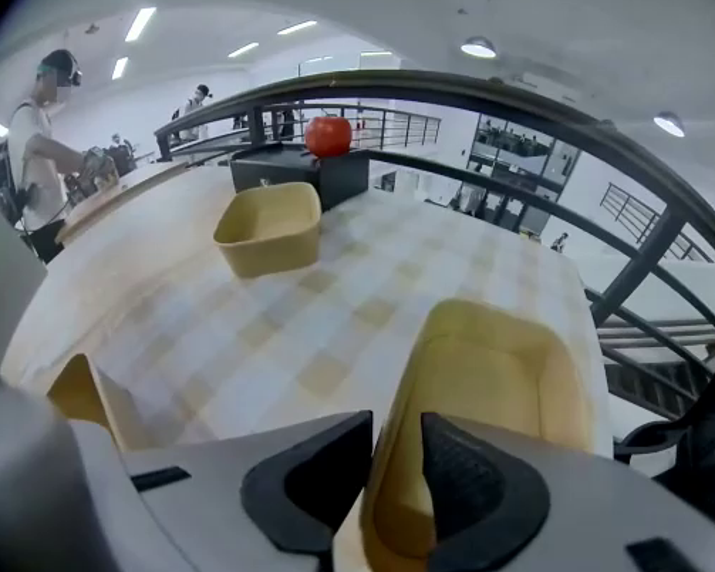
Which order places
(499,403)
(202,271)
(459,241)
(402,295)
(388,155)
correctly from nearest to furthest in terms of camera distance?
(499,403), (402,295), (202,271), (459,241), (388,155)

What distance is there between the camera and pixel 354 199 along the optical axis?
1.244 ft

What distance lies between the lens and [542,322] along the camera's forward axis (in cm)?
17.3

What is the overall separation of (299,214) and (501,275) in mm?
290

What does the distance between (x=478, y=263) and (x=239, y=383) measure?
0.279 meters

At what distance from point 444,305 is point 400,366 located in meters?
0.056

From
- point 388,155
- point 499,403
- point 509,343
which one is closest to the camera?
point 499,403

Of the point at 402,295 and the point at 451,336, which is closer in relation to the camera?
the point at 451,336

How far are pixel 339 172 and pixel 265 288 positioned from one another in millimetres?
224

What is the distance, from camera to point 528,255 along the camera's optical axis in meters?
0.267

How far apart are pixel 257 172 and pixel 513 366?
18.27 inches

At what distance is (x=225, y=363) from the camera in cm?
15.4

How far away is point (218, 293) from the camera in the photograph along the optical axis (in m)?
0.210

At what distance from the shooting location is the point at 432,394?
0.129 metres

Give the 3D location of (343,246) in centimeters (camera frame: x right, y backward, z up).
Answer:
(-1.8, -26.6, 4.8)

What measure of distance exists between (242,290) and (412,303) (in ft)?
0.558

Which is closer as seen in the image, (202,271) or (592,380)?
(592,380)

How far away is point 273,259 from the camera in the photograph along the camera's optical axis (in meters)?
0.221

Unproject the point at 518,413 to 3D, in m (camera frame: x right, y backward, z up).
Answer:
(0.110, -0.108, -0.089)

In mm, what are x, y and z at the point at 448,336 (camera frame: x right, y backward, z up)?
(71, -156, -40)

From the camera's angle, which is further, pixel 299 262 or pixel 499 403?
pixel 299 262

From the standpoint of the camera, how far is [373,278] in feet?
0.730

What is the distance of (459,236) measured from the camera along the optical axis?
294mm
